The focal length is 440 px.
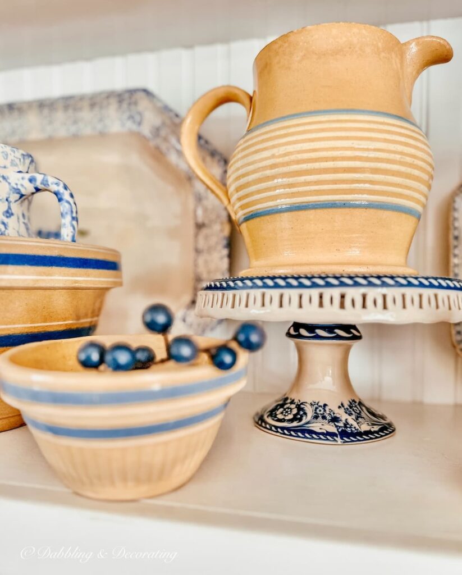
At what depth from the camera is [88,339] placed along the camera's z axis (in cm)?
34

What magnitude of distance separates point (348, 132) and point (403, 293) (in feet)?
0.41

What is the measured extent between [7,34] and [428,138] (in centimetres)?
54

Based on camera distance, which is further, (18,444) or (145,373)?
(18,444)

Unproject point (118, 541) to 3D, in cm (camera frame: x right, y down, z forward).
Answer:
(-6, 13, 23)

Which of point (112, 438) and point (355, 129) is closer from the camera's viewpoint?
point (112, 438)

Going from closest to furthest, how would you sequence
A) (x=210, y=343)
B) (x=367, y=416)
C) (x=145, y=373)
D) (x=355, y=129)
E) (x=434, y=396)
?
(x=145, y=373) < (x=210, y=343) < (x=355, y=129) < (x=367, y=416) < (x=434, y=396)

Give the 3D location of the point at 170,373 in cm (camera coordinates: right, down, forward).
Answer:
(-3, 4, 21)

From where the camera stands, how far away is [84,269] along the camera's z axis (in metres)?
0.37

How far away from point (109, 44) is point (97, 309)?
0.38 m

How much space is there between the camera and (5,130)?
2.02 feet

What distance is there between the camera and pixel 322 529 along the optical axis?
0.71 ft

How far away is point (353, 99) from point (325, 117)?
32mm

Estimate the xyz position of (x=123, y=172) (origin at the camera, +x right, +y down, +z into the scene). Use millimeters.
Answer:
(-141, -151, 577)

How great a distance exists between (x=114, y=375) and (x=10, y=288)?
0.58 ft

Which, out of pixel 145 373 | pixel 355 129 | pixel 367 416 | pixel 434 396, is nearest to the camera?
pixel 145 373

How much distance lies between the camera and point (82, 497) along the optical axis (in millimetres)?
249

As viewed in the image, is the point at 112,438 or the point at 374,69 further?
the point at 374,69

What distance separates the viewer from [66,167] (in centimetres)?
60

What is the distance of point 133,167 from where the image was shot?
0.57m

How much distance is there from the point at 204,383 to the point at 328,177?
18 cm

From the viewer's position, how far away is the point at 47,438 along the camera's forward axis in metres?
0.23

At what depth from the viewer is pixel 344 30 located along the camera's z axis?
13.6 inches
